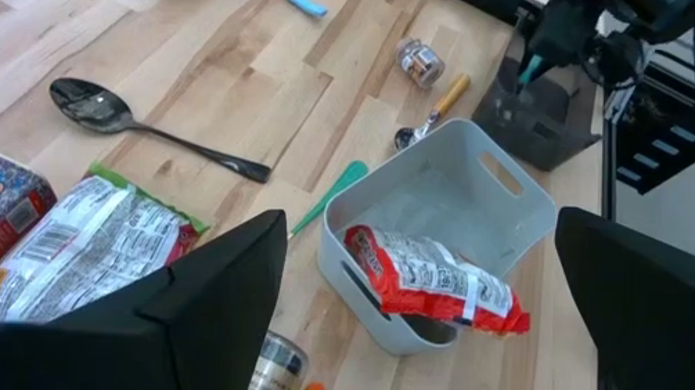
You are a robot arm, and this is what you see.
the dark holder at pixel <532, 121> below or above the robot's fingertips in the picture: Above.
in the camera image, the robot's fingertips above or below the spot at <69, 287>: Above.
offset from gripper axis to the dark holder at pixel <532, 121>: Right by 15.8 cm / down by 8.9 cm.
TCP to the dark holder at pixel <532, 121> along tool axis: 39.0 cm.
